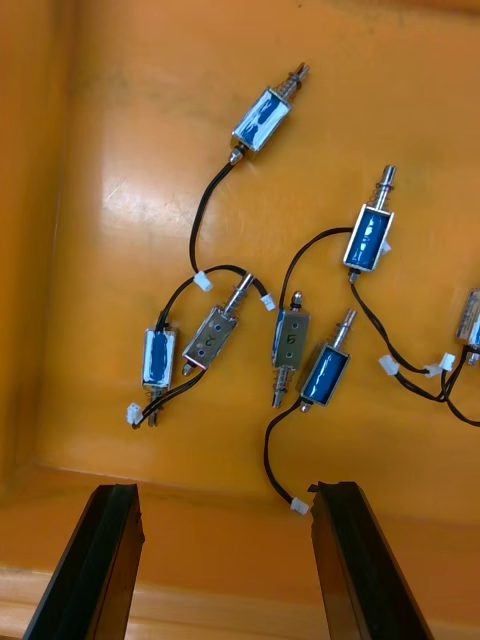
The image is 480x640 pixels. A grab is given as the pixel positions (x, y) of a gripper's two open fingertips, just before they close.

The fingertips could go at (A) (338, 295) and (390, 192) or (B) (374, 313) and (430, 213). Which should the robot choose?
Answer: A

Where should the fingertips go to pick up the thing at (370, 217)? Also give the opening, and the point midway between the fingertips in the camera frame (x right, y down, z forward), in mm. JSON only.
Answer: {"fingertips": [[325, 233], [392, 258]], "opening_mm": 37, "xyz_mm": [66, -33, 201]}

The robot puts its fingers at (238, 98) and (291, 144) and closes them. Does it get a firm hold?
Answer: Yes

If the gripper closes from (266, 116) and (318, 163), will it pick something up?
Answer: No

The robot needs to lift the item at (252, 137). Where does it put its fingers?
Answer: [[238, 92], [298, 142]]

